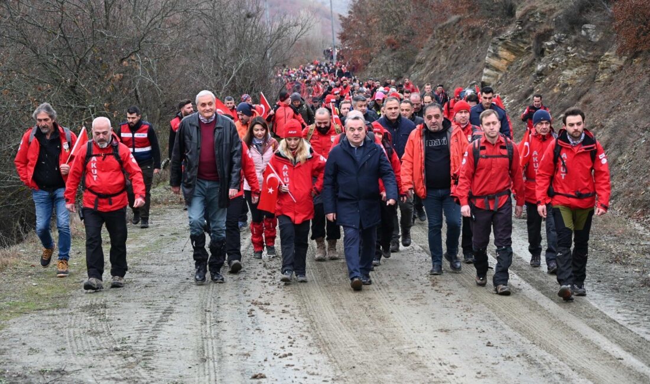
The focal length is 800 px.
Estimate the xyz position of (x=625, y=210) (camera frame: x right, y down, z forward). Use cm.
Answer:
(548, 34, 1455)

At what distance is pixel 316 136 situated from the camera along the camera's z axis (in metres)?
11.2

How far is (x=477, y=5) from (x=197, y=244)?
100ft

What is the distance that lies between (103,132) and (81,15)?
1213 cm

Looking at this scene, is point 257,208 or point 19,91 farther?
point 19,91

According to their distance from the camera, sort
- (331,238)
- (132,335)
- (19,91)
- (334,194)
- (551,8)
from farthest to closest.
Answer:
(551,8)
(19,91)
(331,238)
(334,194)
(132,335)

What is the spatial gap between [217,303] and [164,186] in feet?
39.4

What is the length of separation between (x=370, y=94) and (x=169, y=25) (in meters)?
13.3

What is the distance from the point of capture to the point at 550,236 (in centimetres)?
1038

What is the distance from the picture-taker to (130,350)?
7.02 m

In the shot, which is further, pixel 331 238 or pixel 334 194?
pixel 331 238

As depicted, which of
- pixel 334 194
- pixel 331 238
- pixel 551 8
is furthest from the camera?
pixel 551 8

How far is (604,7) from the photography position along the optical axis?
981 inches

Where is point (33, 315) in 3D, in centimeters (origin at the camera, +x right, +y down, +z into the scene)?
(-303, 129, 830)

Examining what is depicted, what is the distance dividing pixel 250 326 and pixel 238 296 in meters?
1.29

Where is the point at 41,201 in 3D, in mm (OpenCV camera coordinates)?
(-3678, 126, 10336)

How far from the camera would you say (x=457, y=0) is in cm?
3828

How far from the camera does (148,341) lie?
23.8ft

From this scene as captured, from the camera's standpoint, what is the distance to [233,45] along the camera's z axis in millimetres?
29891

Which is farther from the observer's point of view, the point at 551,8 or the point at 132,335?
the point at 551,8

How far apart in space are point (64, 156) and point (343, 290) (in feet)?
13.2

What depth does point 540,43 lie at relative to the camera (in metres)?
29.2

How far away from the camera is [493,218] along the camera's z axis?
30.2 ft
